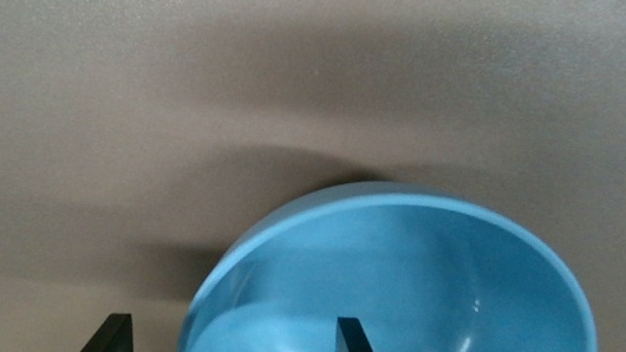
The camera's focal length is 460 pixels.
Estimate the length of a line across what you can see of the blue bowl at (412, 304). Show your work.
True span ≈ 12.5 cm
Edges: (182, 327), (590, 306)
Apparent span = √((590 - 182)² + (327 - 306)²) = 409 px
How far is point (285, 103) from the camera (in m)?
0.176
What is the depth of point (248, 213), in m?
0.192
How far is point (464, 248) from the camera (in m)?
0.179
